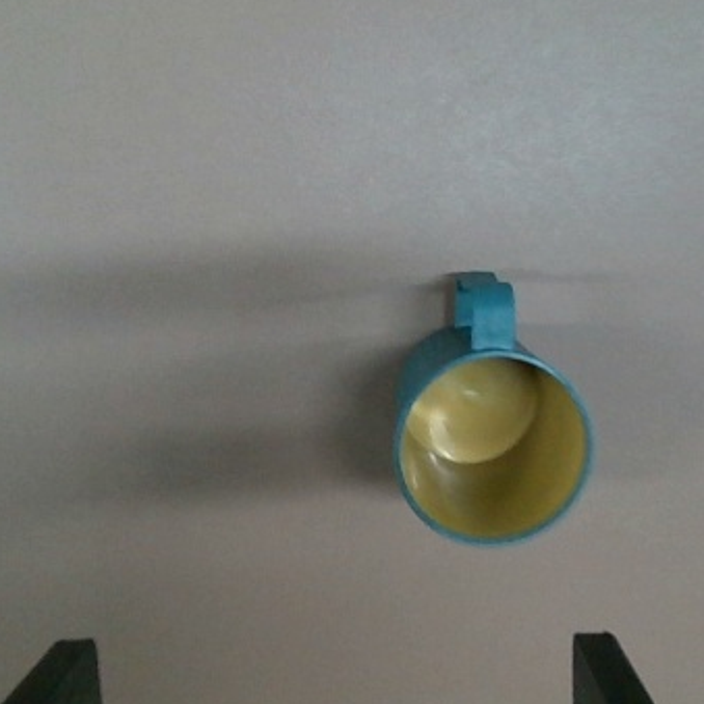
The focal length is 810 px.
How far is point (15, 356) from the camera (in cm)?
41.2
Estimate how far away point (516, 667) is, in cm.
45.1
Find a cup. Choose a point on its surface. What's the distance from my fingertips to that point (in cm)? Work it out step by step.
Where the fingertips would meet: at (340, 646), depth: about 16.4 cm
Cup: at (493, 443), depth: about 41.7 cm
Ahead = object depth - fingertip depth = 41.7 - 16.4 = 25.3 cm
Right of the fingertips: about 6.3 cm
Down from the fingertips: about -1.4 cm
Distance = sqrt(ahead^2 + right^2 + down^2) = sqrt(25.3^2 + 6.3^2 + (-1.4)^2) = 26.1 cm
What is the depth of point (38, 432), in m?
0.42
